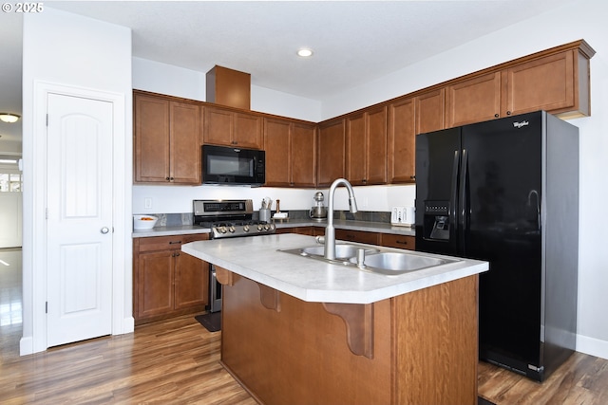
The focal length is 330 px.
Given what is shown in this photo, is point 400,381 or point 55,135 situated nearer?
point 400,381

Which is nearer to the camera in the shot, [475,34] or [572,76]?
[572,76]

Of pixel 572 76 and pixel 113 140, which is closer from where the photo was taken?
pixel 572 76

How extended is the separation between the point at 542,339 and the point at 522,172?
1.08 metres

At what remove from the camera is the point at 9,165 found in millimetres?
8133

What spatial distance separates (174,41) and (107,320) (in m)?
2.64

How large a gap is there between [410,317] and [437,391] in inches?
16.6

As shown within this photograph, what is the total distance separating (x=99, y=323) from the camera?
9.37ft

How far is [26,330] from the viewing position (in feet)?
8.40

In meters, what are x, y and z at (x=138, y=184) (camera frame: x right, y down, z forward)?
(-1.70, -0.18, 3.40)

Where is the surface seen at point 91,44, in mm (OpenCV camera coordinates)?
(-1784, -1333, 2795)

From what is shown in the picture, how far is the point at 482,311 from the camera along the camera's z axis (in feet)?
7.89

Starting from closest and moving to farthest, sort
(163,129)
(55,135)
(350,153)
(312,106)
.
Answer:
(55,135), (163,129), (350,153), (312,106)

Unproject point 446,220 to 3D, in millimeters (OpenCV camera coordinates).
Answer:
(1113, 141, 2590)

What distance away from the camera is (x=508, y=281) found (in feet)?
7.41

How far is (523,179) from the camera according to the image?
86.0 inches

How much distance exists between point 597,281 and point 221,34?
12.2 feet

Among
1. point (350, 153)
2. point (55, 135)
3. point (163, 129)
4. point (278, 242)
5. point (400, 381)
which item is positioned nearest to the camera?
point (400, 381)

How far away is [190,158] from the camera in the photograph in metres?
3.68

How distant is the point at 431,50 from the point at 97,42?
3148 millimetres

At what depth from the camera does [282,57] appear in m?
3.58

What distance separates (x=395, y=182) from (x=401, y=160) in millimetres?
245

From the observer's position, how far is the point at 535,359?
213 cm
